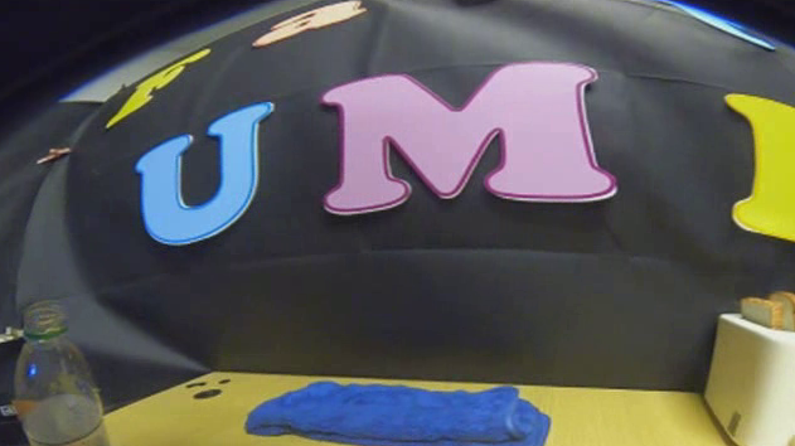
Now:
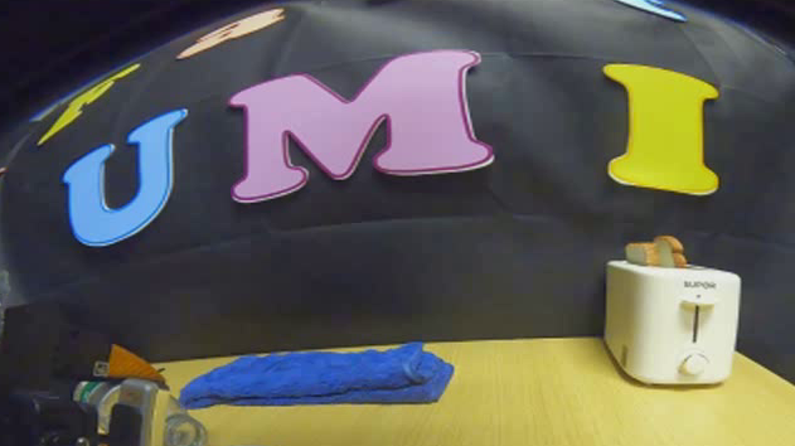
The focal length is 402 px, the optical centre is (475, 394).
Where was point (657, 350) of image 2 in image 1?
[772, 421]
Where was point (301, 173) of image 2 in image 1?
[403, 186]
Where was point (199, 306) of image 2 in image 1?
[279, 320]
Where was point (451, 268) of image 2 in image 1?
[560, 308]
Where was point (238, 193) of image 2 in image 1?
[331, 202]
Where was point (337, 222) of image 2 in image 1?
[439, 246]
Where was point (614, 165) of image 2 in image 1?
[738, 208]
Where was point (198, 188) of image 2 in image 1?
[286, 192]
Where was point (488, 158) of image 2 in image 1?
[610, 189]
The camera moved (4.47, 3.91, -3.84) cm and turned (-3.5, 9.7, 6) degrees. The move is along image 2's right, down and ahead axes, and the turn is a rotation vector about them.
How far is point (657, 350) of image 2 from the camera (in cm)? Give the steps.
Match in image 1: (772, 421)
Lens distortion: too large to triangulate
Estimated depth: about 42.9 cm
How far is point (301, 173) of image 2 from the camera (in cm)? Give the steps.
Match in image 1: (403, 186)
Lens distortion: too large to triangulate
Estimated depth: about 45.6 cm
